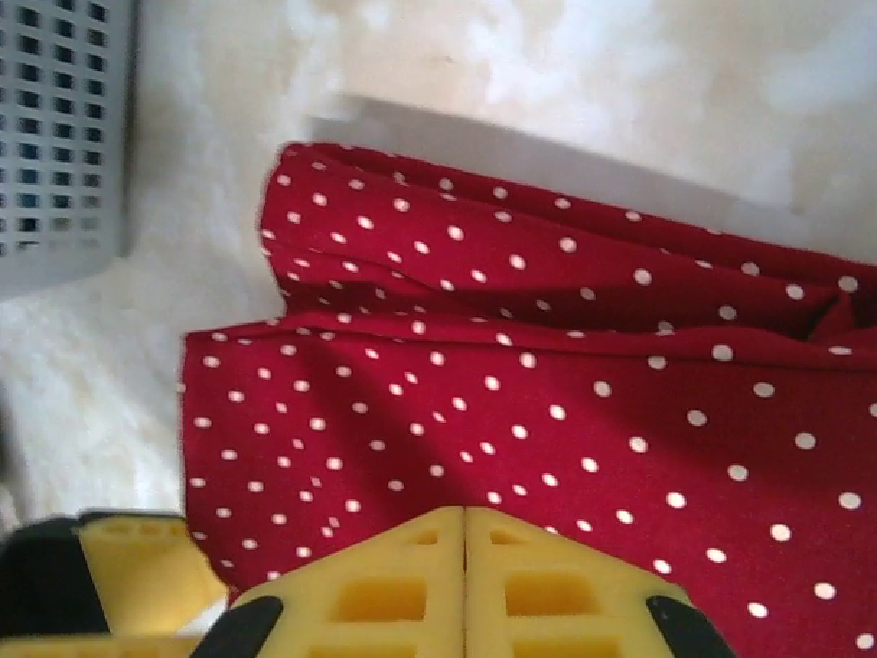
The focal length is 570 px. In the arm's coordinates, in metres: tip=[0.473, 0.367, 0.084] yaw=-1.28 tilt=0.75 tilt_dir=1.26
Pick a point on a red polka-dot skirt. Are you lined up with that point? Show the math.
Red polka-dot skirt: at (687, 398)
Spot straight below the gripper: (583, 469)
Error right in the picture ≈ 0.022 m
Error up in the picture ≈ 0.017 m
Picture right, in the arm's axes = (cos(yaw), sin(yaw)) = (cos(-1.28), sin(-1.28)) = (0.287, -0.958)
Picture up, in the arm's axes = (-sin(yaw), cos(yaw)) = (0.958, 0.287)
Move = error right × picture right + error up × picture up = 0.022 × (0.287, -0.958) + 0.017 × (0.958, 0.287) = (0.023, -0.016) m
Goal = tip + move = (0.473, 0.367) + (0.023, -0.016) = (0.496, 0.351) m
Length of the move = √(0.023² + (-0.016)²) = 0.028 m
Lined up (within 0.02 m)? 0.028 ≥ 0.02, so no
